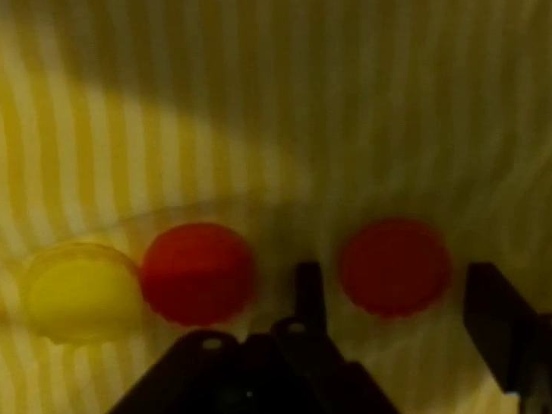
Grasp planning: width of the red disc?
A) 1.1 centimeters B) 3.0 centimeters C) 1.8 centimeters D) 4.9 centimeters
B
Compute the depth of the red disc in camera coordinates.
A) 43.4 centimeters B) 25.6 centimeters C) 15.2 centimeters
C
